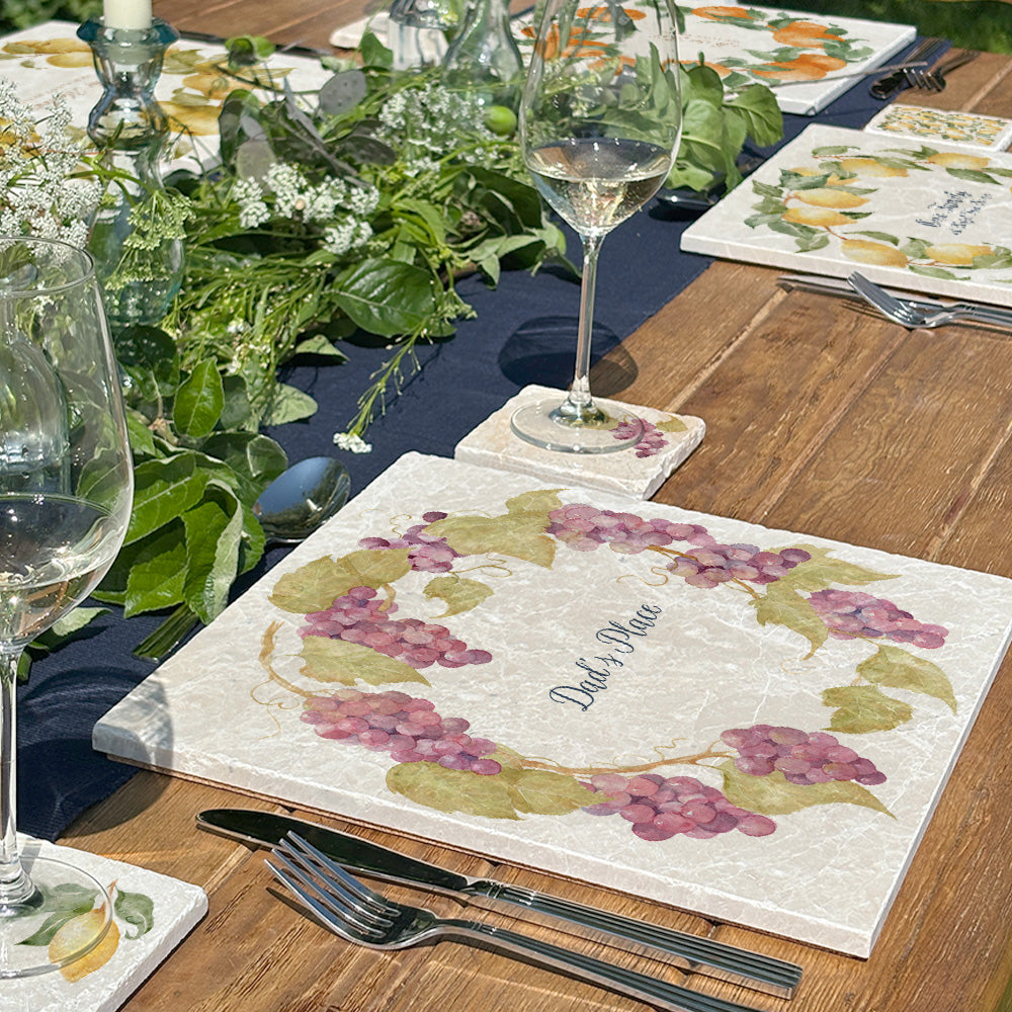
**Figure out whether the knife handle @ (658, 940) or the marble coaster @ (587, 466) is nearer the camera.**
the knife handle

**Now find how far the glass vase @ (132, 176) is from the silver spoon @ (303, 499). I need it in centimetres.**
approximately 19.6 cm

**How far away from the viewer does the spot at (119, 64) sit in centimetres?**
approximately 126.0 cm

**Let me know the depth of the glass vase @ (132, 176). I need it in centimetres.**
approximately 115.6 cm

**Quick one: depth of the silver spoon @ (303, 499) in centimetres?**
approximately 109.6 cm

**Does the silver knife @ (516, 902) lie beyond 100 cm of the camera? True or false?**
false

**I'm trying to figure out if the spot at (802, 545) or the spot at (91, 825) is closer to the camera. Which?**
the spot at (91, 825)

